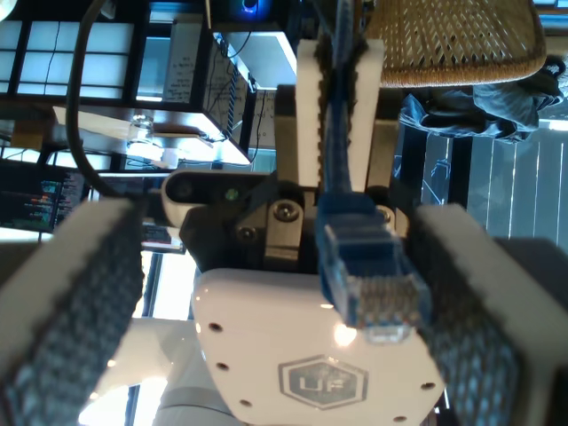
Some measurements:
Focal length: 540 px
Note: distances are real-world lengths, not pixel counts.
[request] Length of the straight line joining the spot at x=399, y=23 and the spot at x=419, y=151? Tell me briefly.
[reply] The distance is about 111 cm.
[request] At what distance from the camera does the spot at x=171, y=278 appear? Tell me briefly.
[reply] Looks like 250 cm.
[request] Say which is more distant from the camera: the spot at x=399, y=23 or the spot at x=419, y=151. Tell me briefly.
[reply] the spot at x=419, y=151
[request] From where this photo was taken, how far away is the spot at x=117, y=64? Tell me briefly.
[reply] Its depth is about 252 cm.
